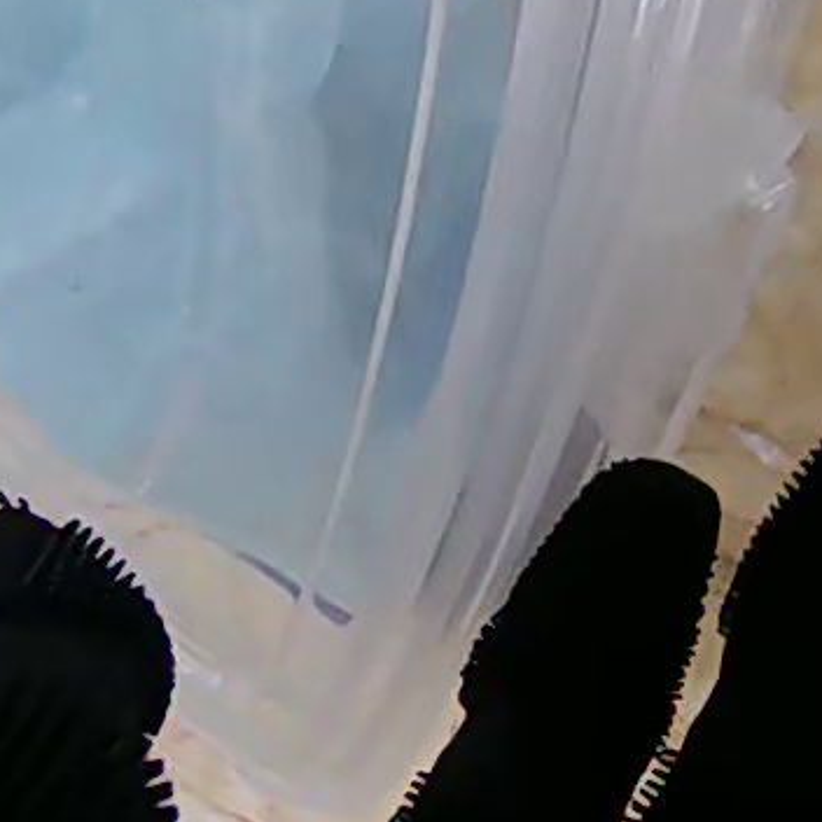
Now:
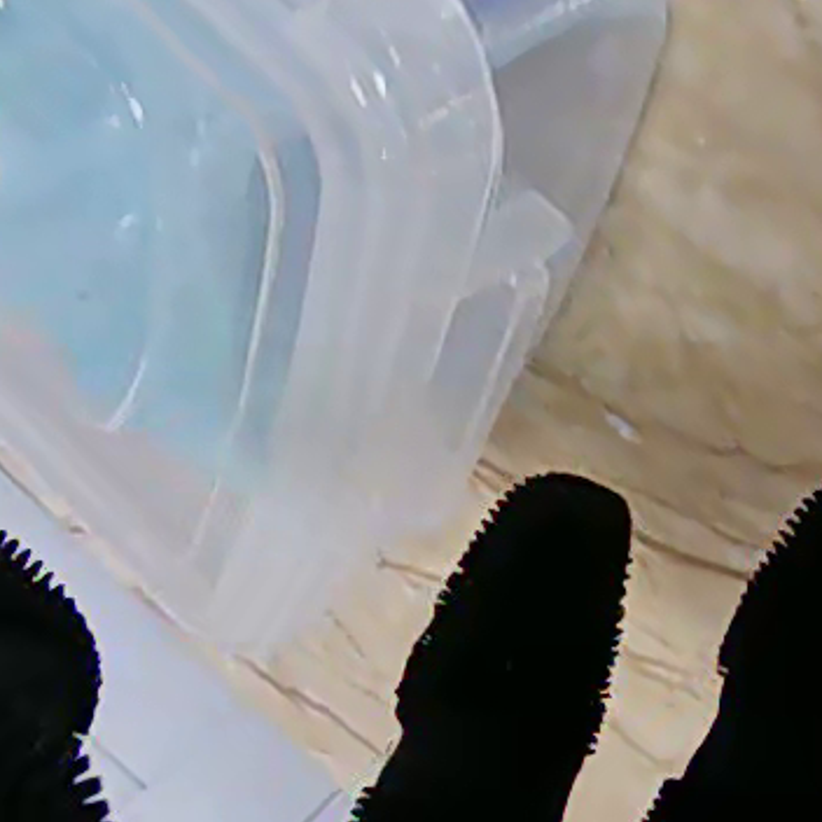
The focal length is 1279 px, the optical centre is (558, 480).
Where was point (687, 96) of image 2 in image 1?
out of view
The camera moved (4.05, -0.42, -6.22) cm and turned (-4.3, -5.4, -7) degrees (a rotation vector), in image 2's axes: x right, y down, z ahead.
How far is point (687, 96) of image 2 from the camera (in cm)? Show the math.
Match in image 1: out of view, so can't triangulate
Estimated depth ~ 21.5 cm
